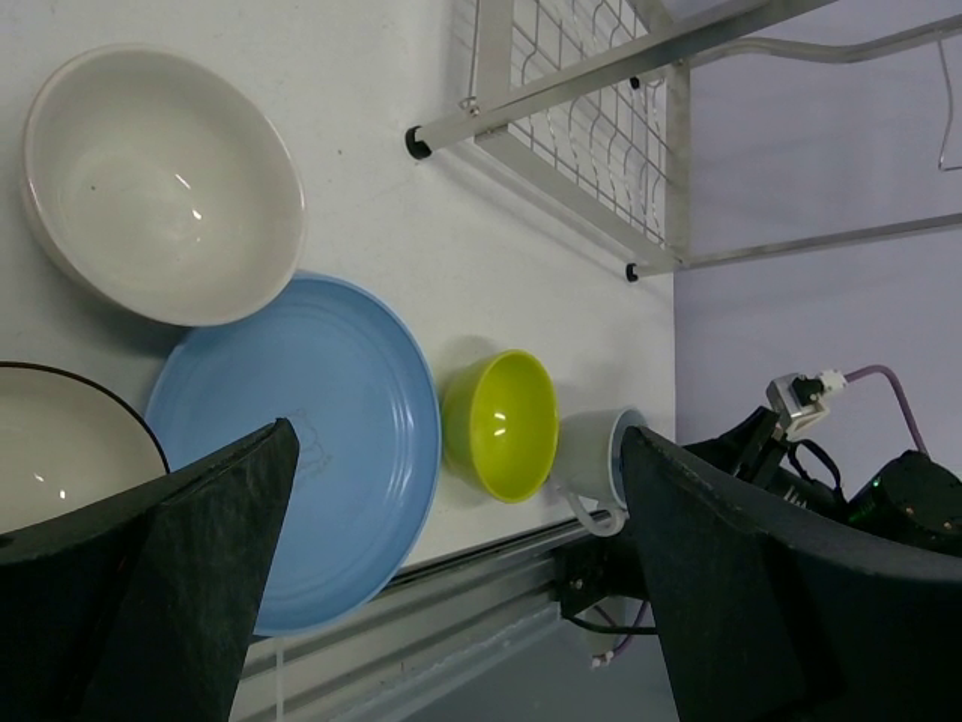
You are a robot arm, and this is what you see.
The pale mug: nearer than 30 cm to the end effector's fingertips?
Answer:
no
In this picture, the plate located at [325, 360] is left of the gripper or right?
Answer:
left
Does reaching the cream bowl located at [166, 194] mean moving the hand left or right?
Answer:
left
How far apart sideways are the gripper tips and the lime-green bowl located at [499, 406], and in what direction in centimetres? Round it.
Answer:
right: 2 cm
Robot self-check: advance 30 cm in gripper direction; still short of the plate located at [325, 360]?
Answer:
no
